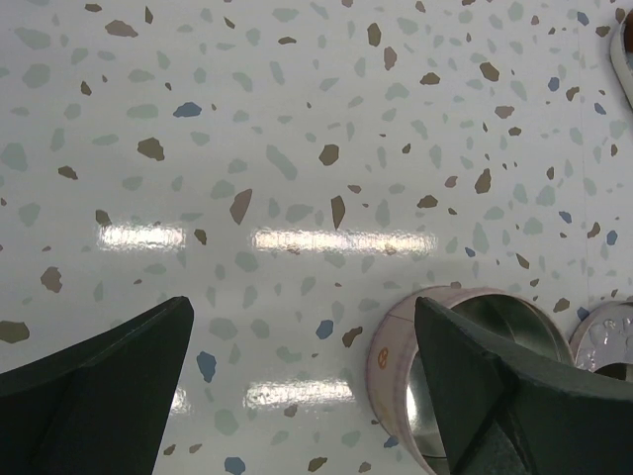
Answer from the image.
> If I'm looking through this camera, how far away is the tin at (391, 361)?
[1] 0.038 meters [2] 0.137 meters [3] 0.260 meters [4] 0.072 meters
[3] 0.260 meters
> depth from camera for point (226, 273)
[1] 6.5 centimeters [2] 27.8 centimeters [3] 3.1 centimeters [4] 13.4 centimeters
[2] 27.8 centimeters
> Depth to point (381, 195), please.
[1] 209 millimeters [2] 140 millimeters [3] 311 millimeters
[3] 311 millimeters
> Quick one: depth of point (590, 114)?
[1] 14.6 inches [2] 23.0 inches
[1] 14.6 inches
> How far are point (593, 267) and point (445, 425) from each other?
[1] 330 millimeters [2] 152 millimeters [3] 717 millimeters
[1] 330 millimeters
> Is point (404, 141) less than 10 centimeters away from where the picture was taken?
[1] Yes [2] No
[2] No
